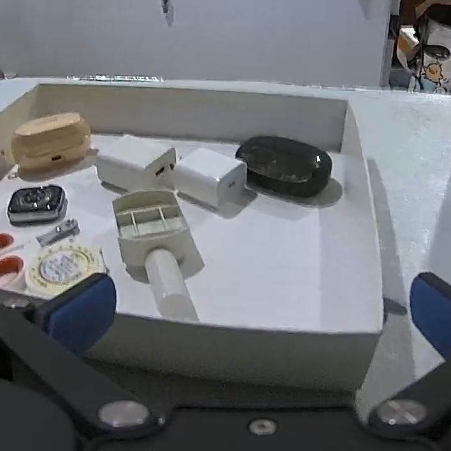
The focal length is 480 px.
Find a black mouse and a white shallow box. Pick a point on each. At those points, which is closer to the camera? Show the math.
Black mouse: pixel (283, 163), depth ≈ 35.8 cm
White shallow box: pixel (369, 202), depth ≈ 27.8 cm
Depths: 27.8 < 35.8
Answer: white shallow box
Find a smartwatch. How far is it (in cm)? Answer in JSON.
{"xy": [37, 204], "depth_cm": 31.6}
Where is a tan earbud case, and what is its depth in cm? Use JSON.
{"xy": [51, 136], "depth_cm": 37.0}
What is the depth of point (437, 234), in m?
0.327
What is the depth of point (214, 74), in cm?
122.3
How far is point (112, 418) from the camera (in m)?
0.052
